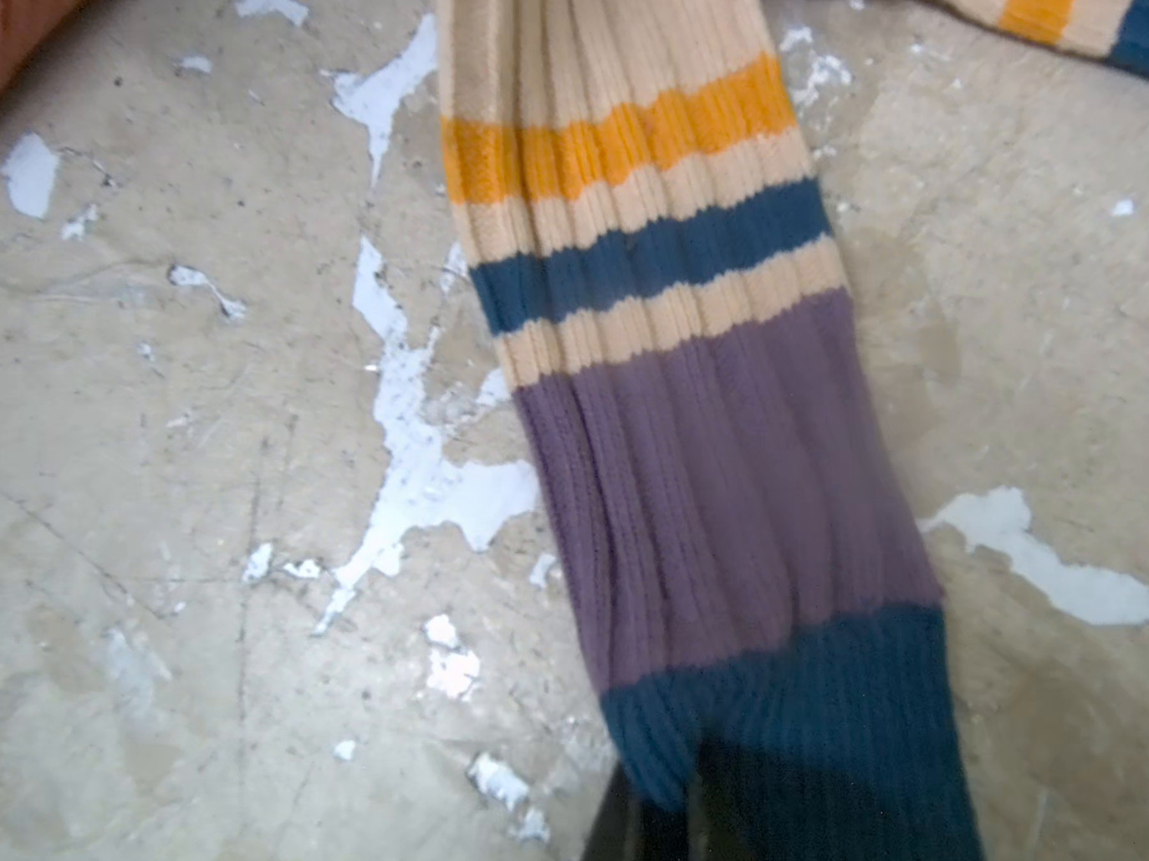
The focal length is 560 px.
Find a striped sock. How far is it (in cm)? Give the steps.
Location: (641, 221)
Edges: (542, 481), (868, 398)
Size in pixels = sqrt((868 - 542)^2 + (481 - 398)^2) = 336 px
Actual size: about 6.0 cm
Depth = focal length * actual size / size in pixels = 560 * 6.0 / 336 = 10.0 cm
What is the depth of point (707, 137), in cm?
10.9
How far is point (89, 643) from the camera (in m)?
0.10
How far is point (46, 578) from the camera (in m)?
0.10
